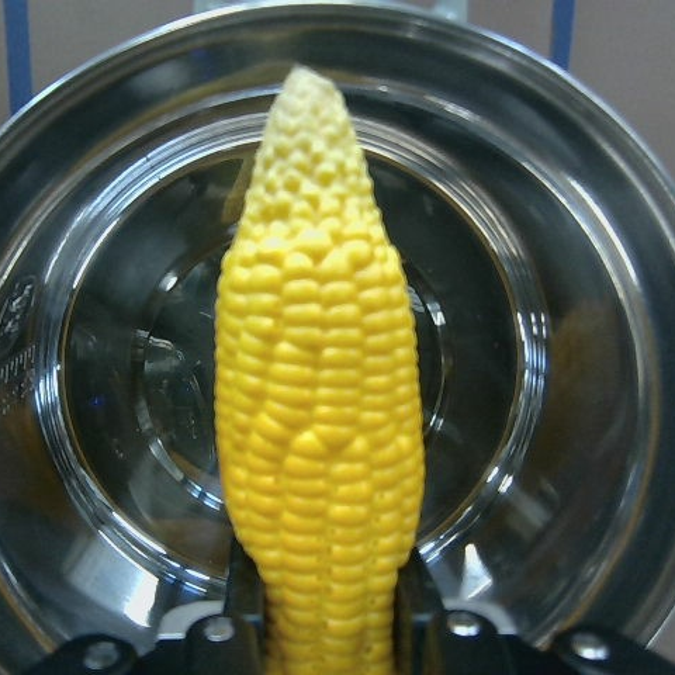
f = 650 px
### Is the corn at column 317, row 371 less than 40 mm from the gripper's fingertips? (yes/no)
No

